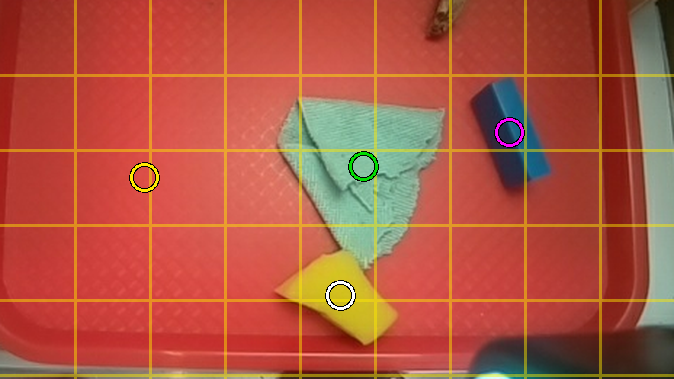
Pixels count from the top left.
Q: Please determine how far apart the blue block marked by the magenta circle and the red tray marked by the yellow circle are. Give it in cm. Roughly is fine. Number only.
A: 23
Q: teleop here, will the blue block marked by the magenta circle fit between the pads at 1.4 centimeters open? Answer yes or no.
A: No
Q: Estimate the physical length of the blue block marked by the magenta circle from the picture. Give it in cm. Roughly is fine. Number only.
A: 6
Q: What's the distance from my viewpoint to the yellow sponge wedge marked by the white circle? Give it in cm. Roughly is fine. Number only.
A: 28
